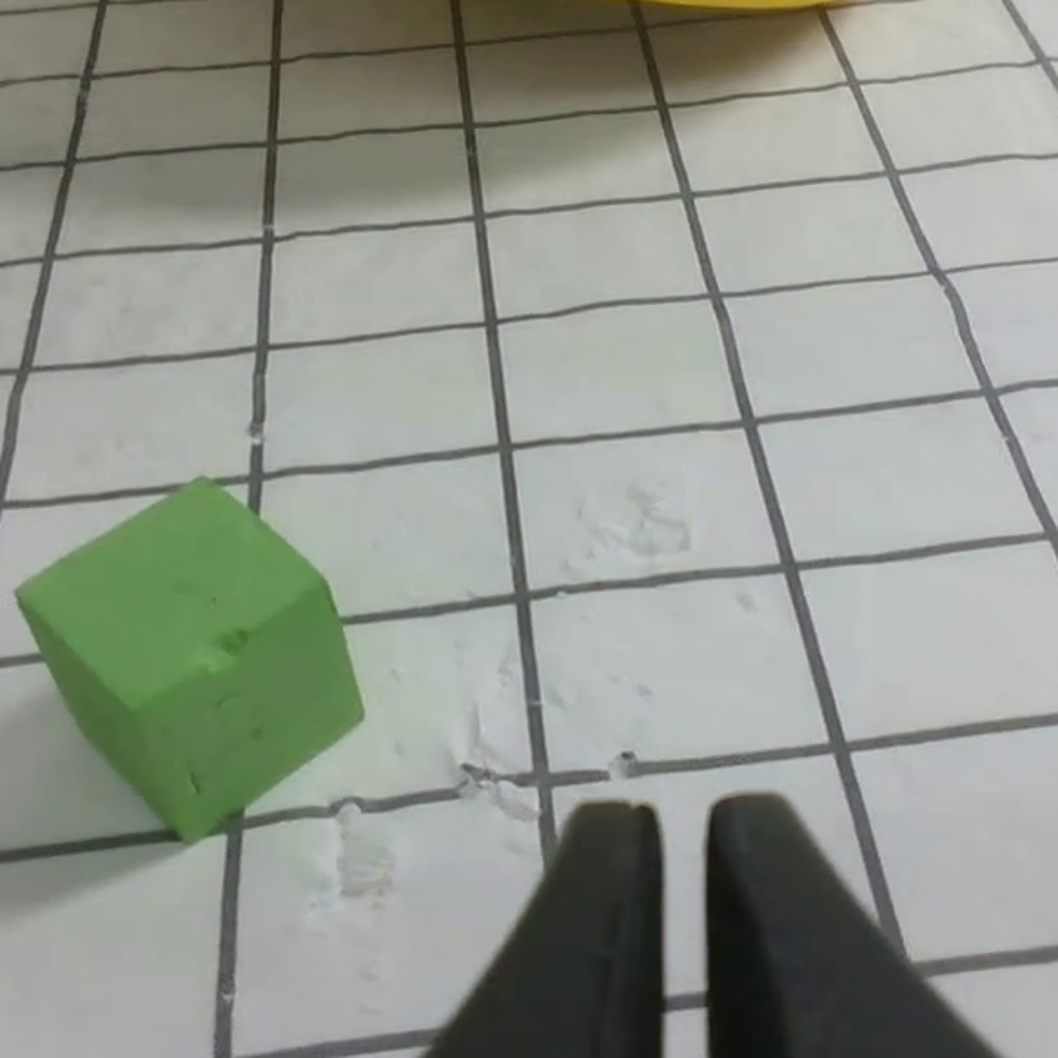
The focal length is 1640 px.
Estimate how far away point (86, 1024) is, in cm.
23.3
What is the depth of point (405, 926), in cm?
24.2
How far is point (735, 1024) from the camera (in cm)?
10.4
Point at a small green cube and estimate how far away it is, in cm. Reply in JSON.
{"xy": [184, 623], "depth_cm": 23.9}
